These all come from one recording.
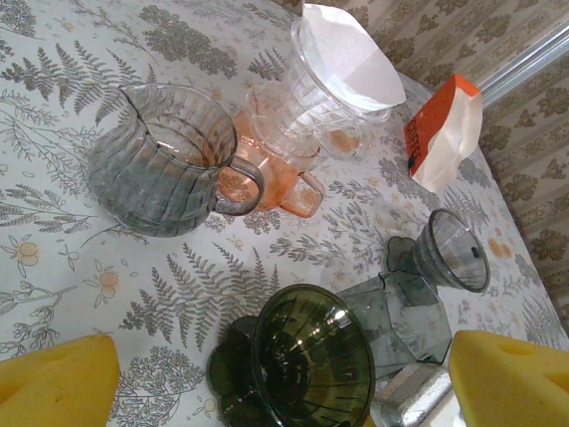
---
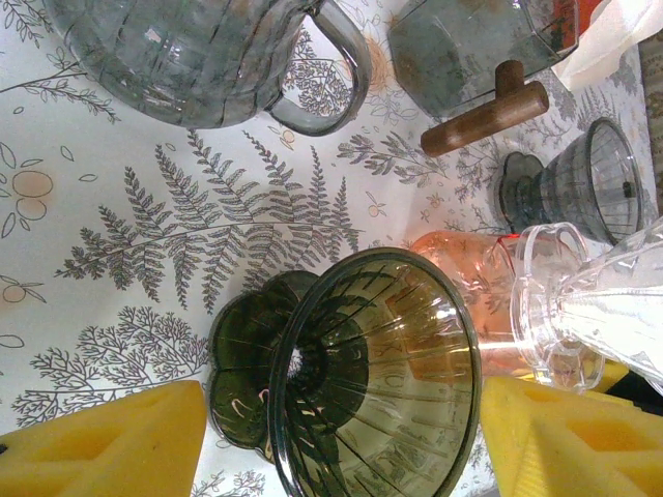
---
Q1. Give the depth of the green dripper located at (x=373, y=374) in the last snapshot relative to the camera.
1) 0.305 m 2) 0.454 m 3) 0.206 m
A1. 3) 0.206 m

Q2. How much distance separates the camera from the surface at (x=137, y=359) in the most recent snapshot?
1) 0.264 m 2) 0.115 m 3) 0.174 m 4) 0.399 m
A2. 3) 0.174 m

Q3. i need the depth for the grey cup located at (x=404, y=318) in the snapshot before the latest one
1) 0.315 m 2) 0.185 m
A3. 1) 0.315 m

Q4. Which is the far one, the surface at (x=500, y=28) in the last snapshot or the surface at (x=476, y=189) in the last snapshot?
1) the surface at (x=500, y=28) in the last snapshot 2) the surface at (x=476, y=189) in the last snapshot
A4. 2) the surface at (x=476, y=189) in the last snapshot

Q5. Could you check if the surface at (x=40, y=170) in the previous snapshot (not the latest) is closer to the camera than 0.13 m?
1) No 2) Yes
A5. 1) No

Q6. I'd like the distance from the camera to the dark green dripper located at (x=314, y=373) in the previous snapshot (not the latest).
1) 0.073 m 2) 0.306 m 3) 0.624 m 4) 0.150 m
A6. 2) 0.306 m

